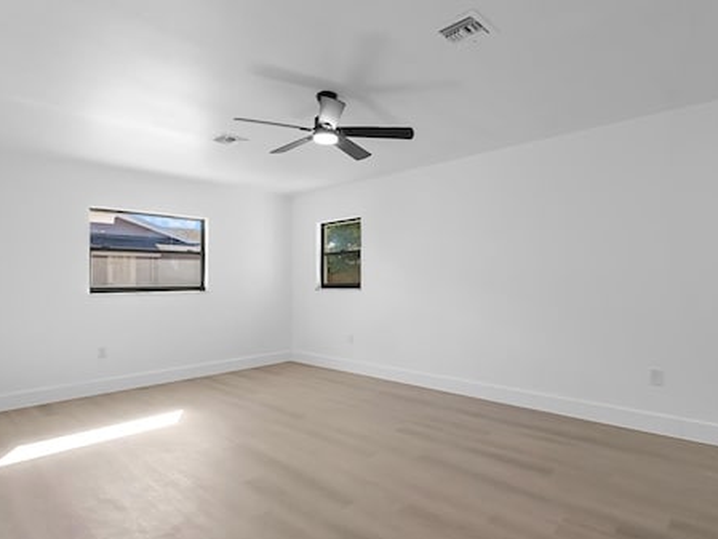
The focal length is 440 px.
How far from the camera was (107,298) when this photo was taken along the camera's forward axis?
16.5ft

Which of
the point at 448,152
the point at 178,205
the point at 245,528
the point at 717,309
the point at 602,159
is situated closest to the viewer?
the point at 245,528

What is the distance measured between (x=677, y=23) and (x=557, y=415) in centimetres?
307

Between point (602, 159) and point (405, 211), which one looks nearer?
point (602, 159)

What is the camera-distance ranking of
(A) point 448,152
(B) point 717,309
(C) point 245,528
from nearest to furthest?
(C) point 245,528, (B) point 717,309, (A) point 448,152

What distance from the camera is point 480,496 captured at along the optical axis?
95.8 inches

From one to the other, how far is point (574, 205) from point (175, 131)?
3604 millimetres

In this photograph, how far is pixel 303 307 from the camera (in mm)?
6600

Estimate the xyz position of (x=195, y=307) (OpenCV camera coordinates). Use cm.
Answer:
(-209, 50, 576)

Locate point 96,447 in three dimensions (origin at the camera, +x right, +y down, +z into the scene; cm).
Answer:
(-193, 131, 332)

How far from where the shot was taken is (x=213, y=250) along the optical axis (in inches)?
235

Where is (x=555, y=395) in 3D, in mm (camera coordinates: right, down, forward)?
(1813, 1163, 3947)

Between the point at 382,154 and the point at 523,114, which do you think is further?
the point at 382,154

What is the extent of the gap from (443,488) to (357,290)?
3.51 meters

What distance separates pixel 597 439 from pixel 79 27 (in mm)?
4242

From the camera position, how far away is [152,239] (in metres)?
5.60

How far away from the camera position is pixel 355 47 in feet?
8.23

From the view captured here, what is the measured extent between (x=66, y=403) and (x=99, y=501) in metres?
2.54

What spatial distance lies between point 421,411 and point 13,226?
4.33 metres

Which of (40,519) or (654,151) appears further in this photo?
(654,151)

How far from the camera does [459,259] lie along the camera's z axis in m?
4.74

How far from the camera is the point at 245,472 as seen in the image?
111 inches

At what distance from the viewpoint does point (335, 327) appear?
6.13 m
